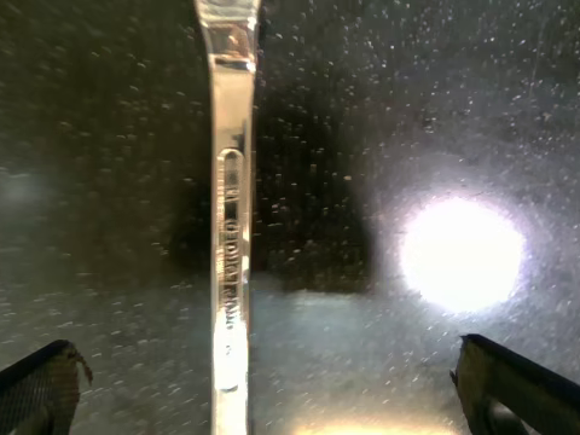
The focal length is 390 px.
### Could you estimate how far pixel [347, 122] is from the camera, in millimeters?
128 mm

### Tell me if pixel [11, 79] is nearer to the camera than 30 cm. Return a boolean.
True

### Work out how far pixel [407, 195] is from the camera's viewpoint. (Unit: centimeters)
13.2 cm

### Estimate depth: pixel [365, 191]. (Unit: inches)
5.2 in

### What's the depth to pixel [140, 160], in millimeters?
126 mm

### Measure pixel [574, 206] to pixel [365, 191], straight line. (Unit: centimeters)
6.6 cm

